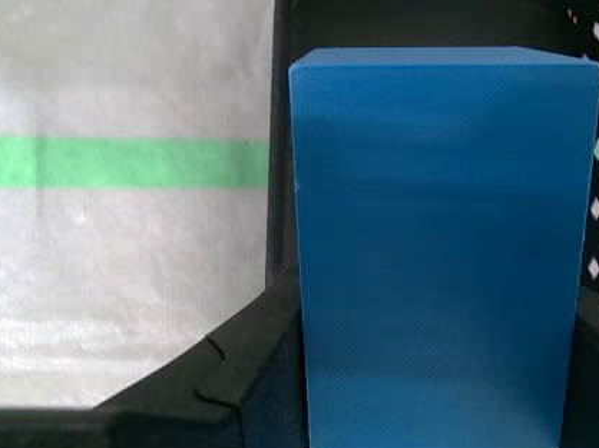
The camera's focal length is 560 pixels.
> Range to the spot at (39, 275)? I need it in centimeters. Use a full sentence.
The camera is separated from the spot at (39, 275) by 22.4 cm.
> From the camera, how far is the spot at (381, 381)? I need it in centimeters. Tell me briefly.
The spot at (381, 381) is at a depth of 8.3 cm.
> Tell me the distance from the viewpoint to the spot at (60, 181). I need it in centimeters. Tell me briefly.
The spot at (60, 181) is at a depth of 22.2 cm.
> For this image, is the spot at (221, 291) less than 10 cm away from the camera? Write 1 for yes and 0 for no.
0
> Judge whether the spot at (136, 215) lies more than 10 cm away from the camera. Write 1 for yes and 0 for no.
1
